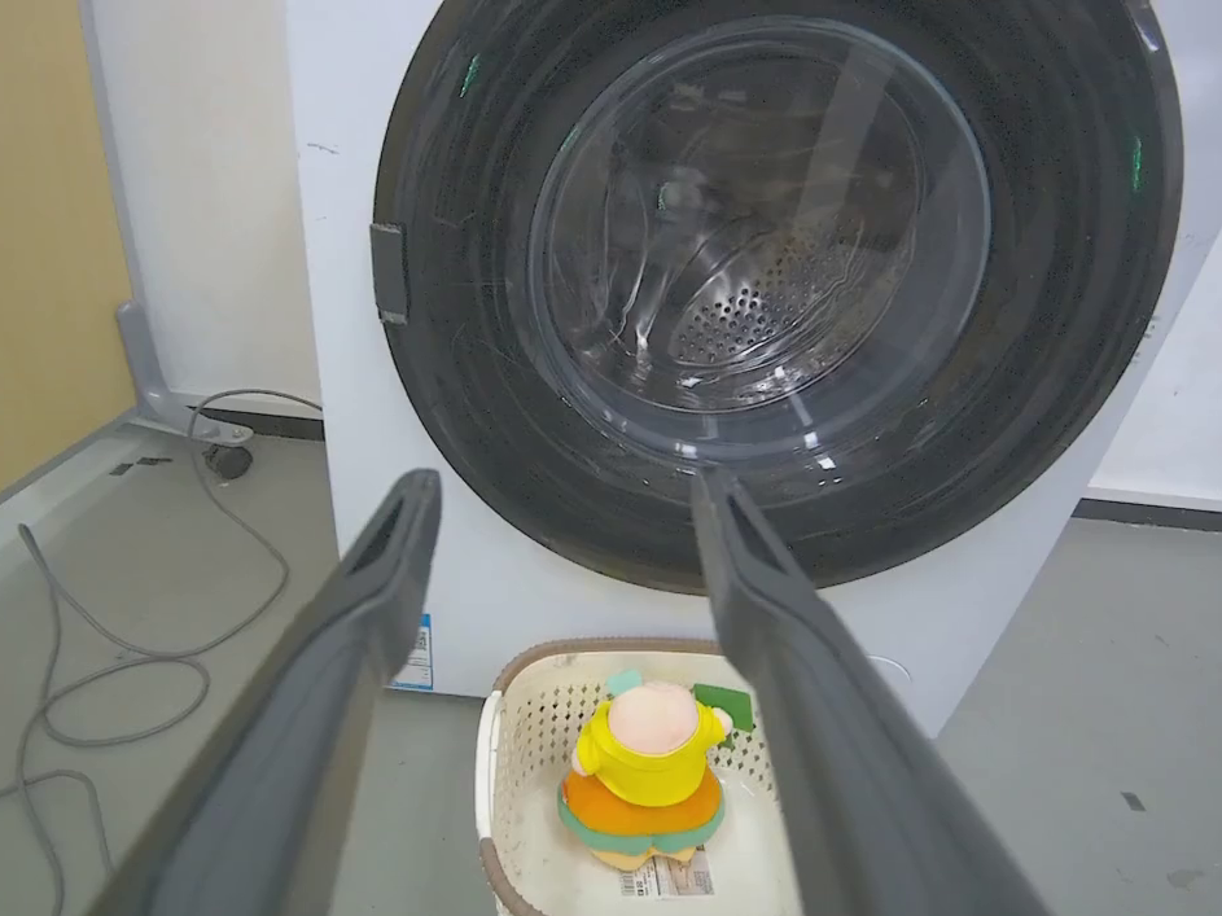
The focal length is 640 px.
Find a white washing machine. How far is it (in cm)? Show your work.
Pixel: (754, 235)
Opposite edges: (320, 367), (1147, 367)
Span in pixels = 1147 − 320 = 827 px
Real span ≈ 60.1 cm
Distance from the camera = focal length × real span / span in pixels = 640 × 60.1 / 827 = 46.5 cm
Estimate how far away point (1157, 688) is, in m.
0.774
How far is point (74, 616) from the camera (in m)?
0.746
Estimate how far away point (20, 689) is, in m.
0.651
